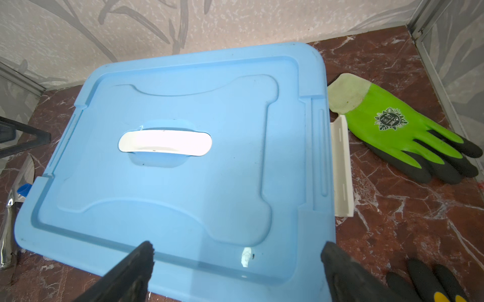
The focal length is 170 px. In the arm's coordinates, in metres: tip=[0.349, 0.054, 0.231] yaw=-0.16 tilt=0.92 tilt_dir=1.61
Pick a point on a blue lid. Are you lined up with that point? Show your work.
Blue lid: at (247, 195)
Where the gripper would land if lowered straight down: (248, 244)
Offset right in the picture ~ 0.001 m
Offset up in the picture ~ 0.035 m
Picture right, in the arm's axes = (cos(yaw), sin(yaw)) = (cos(-0.16), sin(-0.16)) = (0.987, -0.159)
Picture up, in the arm's axes = (-sin(yaw), cos(yaw)) = (0.159, 0.987)
Move = offset right * picture right + offset up * picture up = 0.001 * (0.987, -0.159) + 0.035 * (0.159, 0.987) = (0.007, 0.034) m
New position = tip + move = (0.349, 0.054) + (0.007, 0.034) = (0.356, 0.088) m
Length of the move = sqrt(0.007**2 + 0.034**2) = 0.035 m
Lined up (within 0.02 m)? 0.035 >= 0.02, so no
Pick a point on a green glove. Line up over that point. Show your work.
Green glove: at (422, 149)
Where the gripper would land if lowered straight down: (248, 244)
Offset right in the picture ~ 0.250 m
Offset up in the picture ~ 0.117 m
Picture right, in the arm's axes = (cos(yaw), sin(yaw)) = (cos(-0.16), sin(-0.16)) = (0.987, -0.159)
Picture up, in the arm's axes = (-sin(yaw), cos(yaw)) = (0.159, 0.987)
Move = offset right * picture right + offset up * picture up = 0.250 * (0.987, -0.159) + 0.117 * (0.159, 0.987) = (0.265, 0.076) m
New position = tip + move = (0.349, 0.054) + (0.265, 0.076) = (0.614, 0.130) m
Length of the move = sqrt(0.265**2 + 0.076**2) = 0.276 m
Already lined up (within 0.02 m)? 0.276 >= 0.02, so no
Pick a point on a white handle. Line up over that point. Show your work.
White handle: at (189, 143)
Where the gripper would land if lowered straight down: (248, 244)
Offset right in the picture ~ -0.057 m
Offset up in the picture ~ 0.087 m
Picture right, in the arm's axes = (cos(yaw), sin(yaw)) = (cos(-0.16), sin(-0.16)) = (0.987, -0.159)
Picture up, in the arm's axes = (-sin(yaw), cos(yaw)) = (0.159, 0.987)
Move = offset right * picture right + offset up * picture up = -0.057 * (0.987, -0.159) + 0.087 * (0.159, 0.987) = (-0.042, 0.095) m
New position = tip + move = (0.349, 0.054) + (-0.042, 0.095) = (0.307, 0.149) m
Length of the move = sqrt((-0.042)**2 + 0.095**2) = 0.104 m
Already lined up (within 0.02 m)? 0.104 >= 0.02, so no
